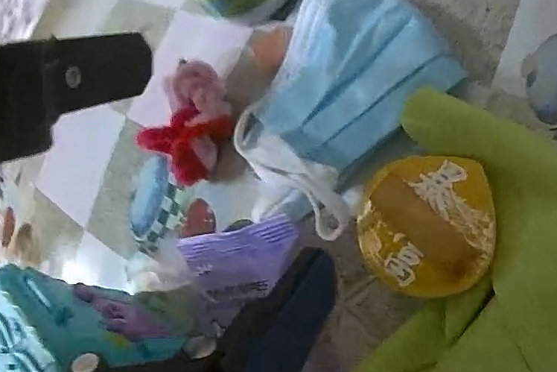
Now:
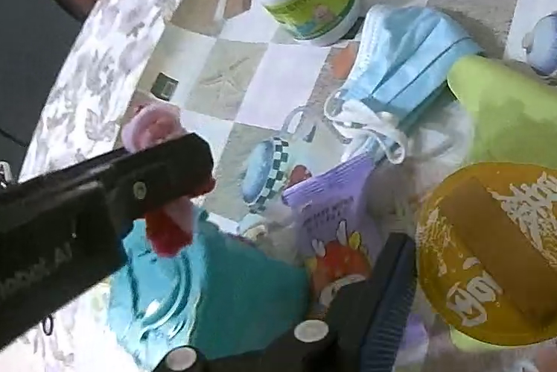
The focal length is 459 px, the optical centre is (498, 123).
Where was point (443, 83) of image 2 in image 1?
[401, 128]
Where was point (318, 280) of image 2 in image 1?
out of view
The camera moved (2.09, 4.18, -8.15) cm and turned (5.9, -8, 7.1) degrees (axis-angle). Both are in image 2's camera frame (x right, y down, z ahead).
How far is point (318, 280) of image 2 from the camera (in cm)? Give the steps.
Same point in image 1: out of view, so can't triangulate
Estimated depth ≈ 21.7 cm
